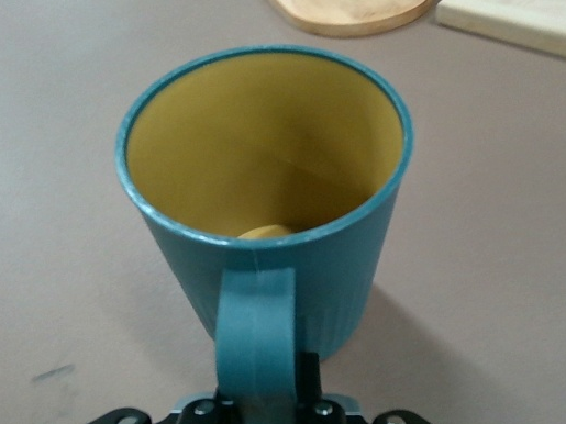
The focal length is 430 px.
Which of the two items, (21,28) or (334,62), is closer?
(334,62)

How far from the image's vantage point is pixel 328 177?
16.4 centimetres

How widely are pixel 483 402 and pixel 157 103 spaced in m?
0.16

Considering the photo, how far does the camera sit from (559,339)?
0.550 feet

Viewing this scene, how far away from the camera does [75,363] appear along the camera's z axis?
0.654 ft

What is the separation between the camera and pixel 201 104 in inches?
5.45

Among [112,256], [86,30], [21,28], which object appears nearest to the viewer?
[112,256]

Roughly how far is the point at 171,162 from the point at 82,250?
0.14 metres

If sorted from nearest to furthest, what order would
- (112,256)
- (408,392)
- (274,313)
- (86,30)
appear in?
1. (274,313)
2. (408,392)
3. (112,256)
4. (86,30)

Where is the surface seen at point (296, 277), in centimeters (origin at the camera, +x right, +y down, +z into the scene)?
(0.3, 1.6, 10.4)

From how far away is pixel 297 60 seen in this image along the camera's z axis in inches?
5.29

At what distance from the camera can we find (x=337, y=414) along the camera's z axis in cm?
11.4

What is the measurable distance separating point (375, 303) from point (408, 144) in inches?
4.08

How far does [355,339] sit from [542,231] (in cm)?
10.9

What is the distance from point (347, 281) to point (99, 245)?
0.589 feet

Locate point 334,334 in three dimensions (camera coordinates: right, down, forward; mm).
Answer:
(18, 43, 147)

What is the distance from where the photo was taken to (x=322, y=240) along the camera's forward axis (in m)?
0.10

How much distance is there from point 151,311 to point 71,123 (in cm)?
19.9

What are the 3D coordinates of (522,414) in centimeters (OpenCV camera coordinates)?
(9.0, 7.6, 15.2)

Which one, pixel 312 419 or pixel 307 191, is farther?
pixel 307 191

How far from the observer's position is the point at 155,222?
0.10m

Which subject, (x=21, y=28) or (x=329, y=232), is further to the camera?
(x=21, y=28)

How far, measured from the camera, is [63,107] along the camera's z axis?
1.176 ft
